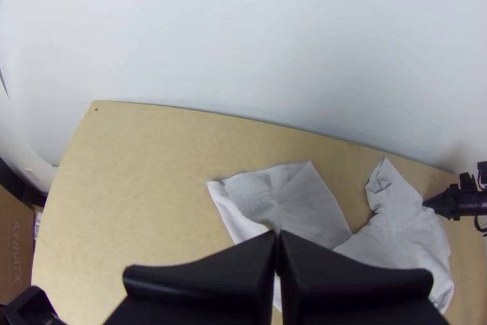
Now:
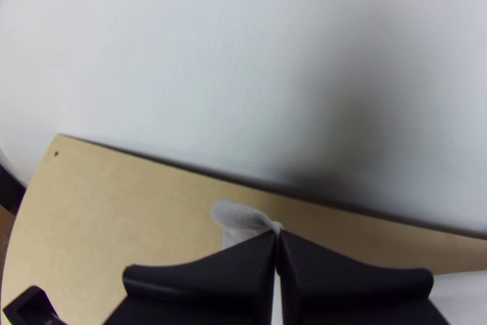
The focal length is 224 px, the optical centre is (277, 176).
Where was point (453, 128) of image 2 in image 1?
[297, 64]
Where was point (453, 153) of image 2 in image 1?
[309, 78]
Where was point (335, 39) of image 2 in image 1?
[225, 40]
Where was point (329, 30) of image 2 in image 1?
[222, 38]
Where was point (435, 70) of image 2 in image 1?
[270, 41]
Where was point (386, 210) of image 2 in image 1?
[290, 126]
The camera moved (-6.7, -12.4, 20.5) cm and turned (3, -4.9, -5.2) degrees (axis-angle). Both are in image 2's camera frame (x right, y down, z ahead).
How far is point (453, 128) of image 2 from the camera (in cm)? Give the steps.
In image 1: (297, 64)
Lens distortion: too large to triangulate
Depth by eye ≈ 13.9 cm
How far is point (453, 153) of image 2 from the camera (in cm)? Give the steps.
In image 1: (309, 78)
Lens distortion: too large to triangulate
Depth by eye ≈ 16.4 cm
